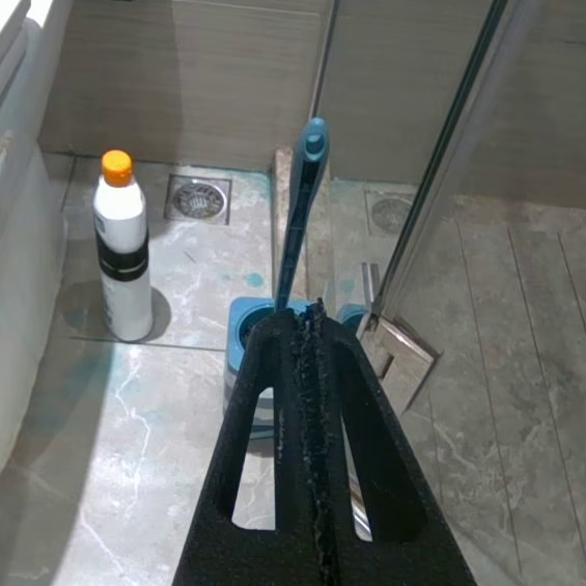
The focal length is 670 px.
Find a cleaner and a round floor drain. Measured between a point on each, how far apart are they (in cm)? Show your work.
Cleaner: at (119, 200), depth ≈ 72.5 cm
Round floor drain: at (197, 200), depth ≈ 106.5 cm
Gap in the image plane ≈ 10.6 cm
Depth gap = 106.5 - 72.5 = 34.0 cm
Straight-line distance = sqrt(gap in the image plane^2 + depth gap^2) = sqrt(10.6^2 + 34.0^2) = 35.6 cm
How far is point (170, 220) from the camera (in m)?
1.034
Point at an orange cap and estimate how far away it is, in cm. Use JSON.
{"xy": [114, 159], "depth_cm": 71.0}
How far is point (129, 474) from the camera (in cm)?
80.3
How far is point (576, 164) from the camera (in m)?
0.357
